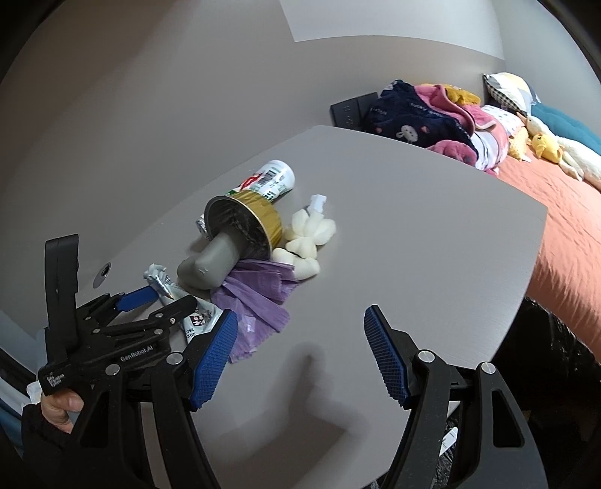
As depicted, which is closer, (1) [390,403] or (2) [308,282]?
(1) [390,403]

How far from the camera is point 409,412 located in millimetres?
108

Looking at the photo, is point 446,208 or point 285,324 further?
point 446,208

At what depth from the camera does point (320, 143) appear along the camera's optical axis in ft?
1.336

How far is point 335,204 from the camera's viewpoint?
26.4 centimetres

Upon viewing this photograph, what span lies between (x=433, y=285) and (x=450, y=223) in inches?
3.13

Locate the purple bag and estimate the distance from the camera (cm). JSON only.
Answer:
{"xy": [254, 301], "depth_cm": 19.3}

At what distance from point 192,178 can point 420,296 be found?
432 millimetres

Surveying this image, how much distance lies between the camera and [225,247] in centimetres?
20.4

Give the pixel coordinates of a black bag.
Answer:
(556, 345)

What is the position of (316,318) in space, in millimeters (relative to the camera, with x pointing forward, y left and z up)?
(176, -12, -51)

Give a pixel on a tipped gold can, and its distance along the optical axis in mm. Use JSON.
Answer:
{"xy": [245, 221], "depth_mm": 201}

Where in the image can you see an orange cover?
[571, 240]

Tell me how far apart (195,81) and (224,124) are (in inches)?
4.35

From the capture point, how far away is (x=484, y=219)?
185 millimetres

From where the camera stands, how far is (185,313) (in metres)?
0.180

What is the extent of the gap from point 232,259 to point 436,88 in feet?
1.987

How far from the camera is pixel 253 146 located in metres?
0.439

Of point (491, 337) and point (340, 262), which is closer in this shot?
point (491, 337)

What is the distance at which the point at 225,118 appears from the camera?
14.67 inches

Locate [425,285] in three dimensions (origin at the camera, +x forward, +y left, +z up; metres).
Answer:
(0.165, -0.099, -0.026)
